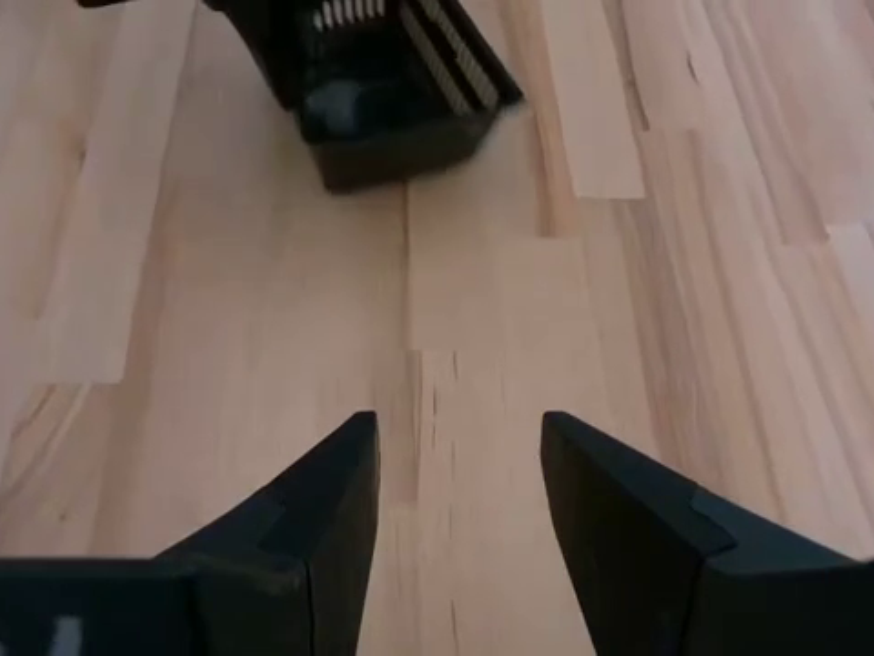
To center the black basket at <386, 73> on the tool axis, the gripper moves 2.8 cm left and 7.6 cm up.
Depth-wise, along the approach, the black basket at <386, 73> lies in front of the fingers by 29.1 cm.
